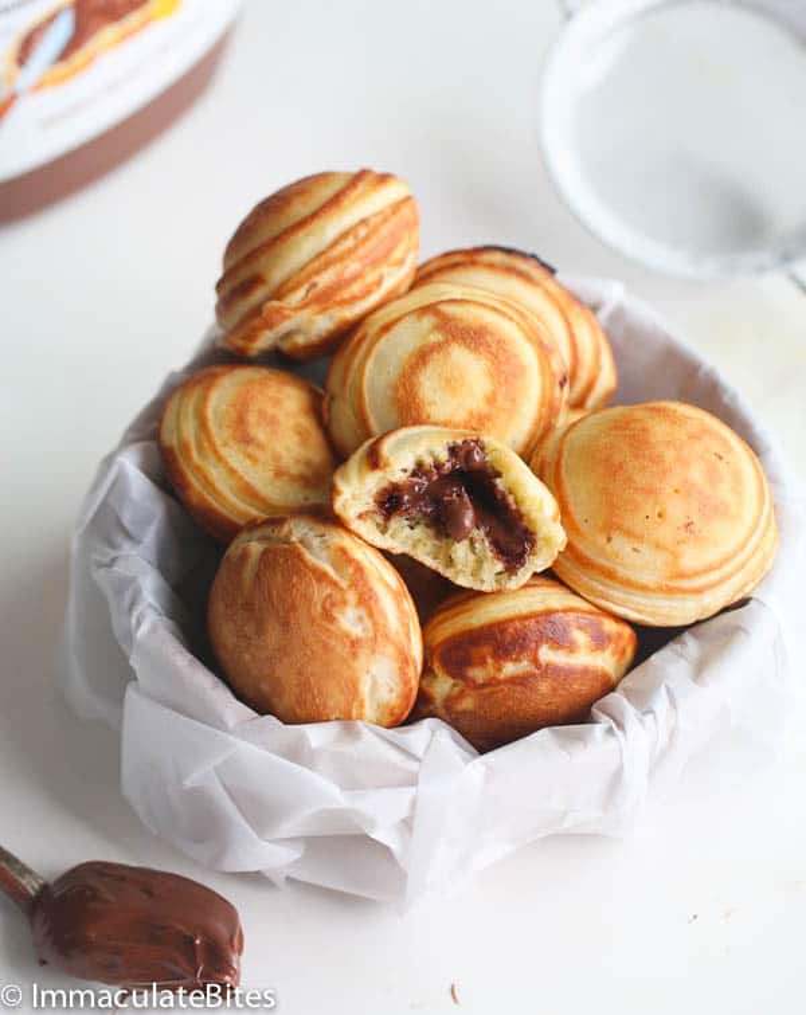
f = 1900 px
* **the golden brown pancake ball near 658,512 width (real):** 0.05 m
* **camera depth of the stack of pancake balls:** 0.38 m
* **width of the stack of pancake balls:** 0.11 m
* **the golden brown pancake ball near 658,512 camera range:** 0.38 m
